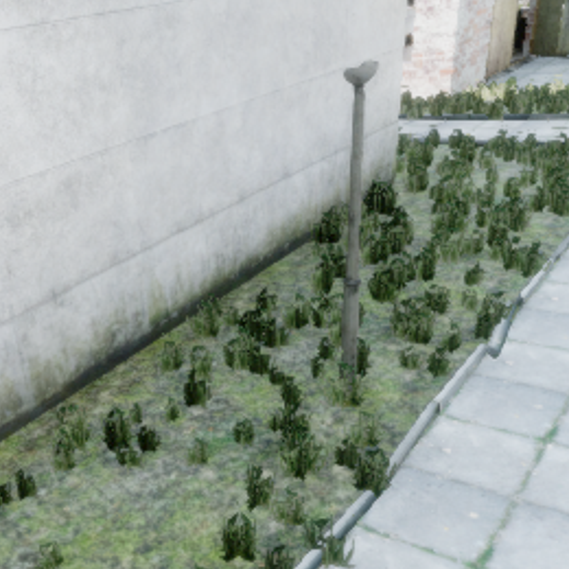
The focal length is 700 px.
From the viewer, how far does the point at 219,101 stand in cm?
991

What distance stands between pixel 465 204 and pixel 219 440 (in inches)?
307

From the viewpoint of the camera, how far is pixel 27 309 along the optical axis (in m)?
7.25

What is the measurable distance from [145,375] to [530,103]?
16355 mm

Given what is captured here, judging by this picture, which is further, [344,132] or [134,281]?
[344,132]

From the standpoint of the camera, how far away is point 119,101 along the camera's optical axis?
815cm

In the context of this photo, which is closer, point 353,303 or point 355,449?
point 355,449

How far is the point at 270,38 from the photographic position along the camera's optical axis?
1078cm

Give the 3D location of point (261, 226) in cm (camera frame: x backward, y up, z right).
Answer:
(-1142, 82, -46)

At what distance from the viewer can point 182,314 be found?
9.86 meters

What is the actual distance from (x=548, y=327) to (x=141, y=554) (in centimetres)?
606

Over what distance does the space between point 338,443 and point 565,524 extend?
2.06 m

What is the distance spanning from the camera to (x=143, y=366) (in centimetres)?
870

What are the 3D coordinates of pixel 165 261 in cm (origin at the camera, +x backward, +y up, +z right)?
(-933, 26, -162)

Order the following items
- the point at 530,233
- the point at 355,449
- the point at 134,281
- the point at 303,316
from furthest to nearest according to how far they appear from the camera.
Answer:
the point at 530,233, the point at 303,316, the point at 134,281, the point at 355,449

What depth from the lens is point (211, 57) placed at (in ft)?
31.5

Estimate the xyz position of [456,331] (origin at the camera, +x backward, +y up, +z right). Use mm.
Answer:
(-9434, -681, 2038)

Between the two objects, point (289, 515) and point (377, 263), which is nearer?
point (289, 515)

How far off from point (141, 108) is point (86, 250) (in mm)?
1810

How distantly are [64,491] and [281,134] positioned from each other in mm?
6945

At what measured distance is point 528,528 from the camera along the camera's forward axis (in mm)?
5980

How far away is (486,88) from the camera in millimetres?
24000

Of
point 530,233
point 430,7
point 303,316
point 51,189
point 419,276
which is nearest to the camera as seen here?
point 51,189
